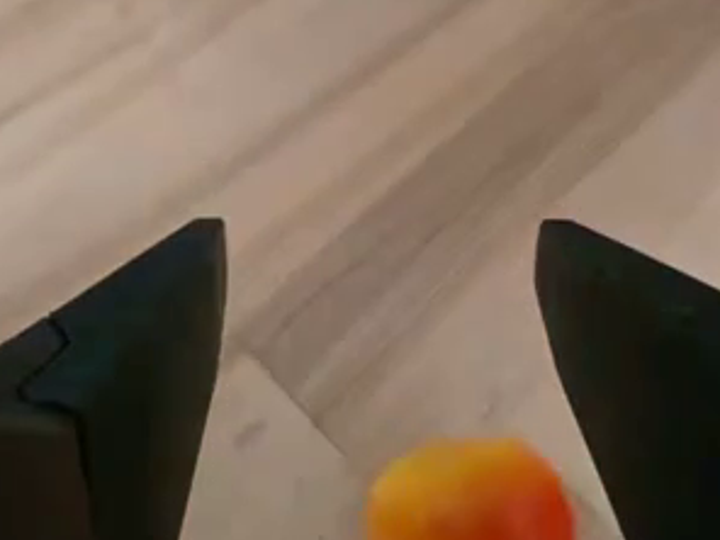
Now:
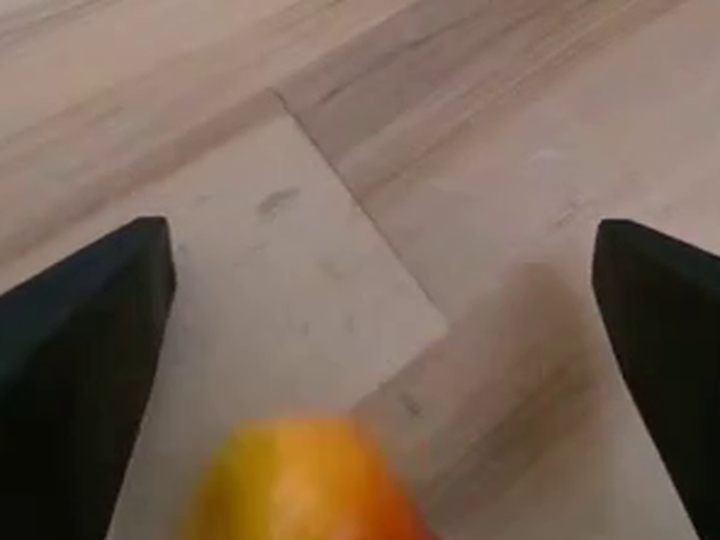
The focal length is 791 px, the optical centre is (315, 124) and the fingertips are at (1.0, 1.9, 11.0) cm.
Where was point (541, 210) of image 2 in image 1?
[469, 405]
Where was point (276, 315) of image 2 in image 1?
out of view
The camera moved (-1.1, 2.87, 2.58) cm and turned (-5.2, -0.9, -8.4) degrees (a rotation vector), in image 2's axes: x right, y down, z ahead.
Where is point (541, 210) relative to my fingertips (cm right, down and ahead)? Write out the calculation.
Same point in image 1: (469, 405)
Lens distortion: small
Corrected for the turn = (469, 405) rotated by (5.2, 0.9, 8.4) degrees = (441, 347)
Disparity in y = 347 - 210 = 137 px
Pixels from centre = 347 - 124 = 223 px
Depth = (focal length · move down - pixels from centre · move ahead) / disparity = (791 · 2.87 - 223 · 2.58) / 137 = (2270.17 - 575.34) / 137 = 1694.83 / 137 = 12.4 cm
Right of the camera = (x - centre x) · depth / focal length = (541 - 315) · 12.4 / 791 = 3.5 cm
Down from the camera = (y - centre y) · depth / focal length = (210 - 124) · 12.4 / 791 = 1.3 cm
Offset = (right, down, depth) - fingertips = (3.5, 1.3, 12.4) - (1.0, 1.9, 11.0) = (2.5, -0.6, 1.4) cm
Between the fingers? no
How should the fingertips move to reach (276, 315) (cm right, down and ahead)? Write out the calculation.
Same point in image 1: out of view, so can't triangulate
Depth by eye ≈ 11.1 cm
Right of the camera = (x - centre x) · depth / focal length = (276 - 315) · 11.1 / 791 = -0.5 cm
Down from the camera = (y - centre y) · depth / focal length = (315 - 124) · 11.1 / 791 = 2.7 cm
Offset = (right, down, depth) - fingertips = (-0.5, 2.7, 11.1) - (1.0, 1.9, 11.0) = (-1.5, 0.8, 0.1) cm
Between the fingers? yes
